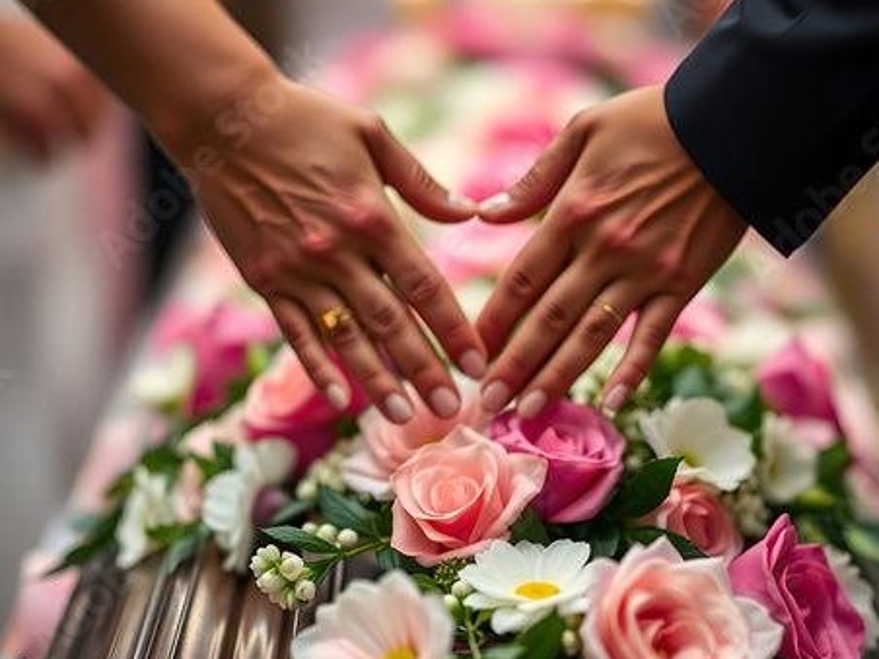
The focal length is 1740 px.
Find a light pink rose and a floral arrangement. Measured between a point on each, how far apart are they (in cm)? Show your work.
Light pink rose: pixel (679, 644), depth ≈ 78.5 cm
Floral arrangement: pixel (508, 492), depth ≈ 83.9 cm
Gap across the image ≈ 10.1 cm
Depth gap = 83.9 − 78.5 = 5.4 cm
Distance = √(gap across the image² + depth gap²) = √(10.1² + 5.4²) = 11.5 cm
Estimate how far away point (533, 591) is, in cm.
79.9
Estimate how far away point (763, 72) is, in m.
0.89
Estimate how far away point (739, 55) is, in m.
0.89
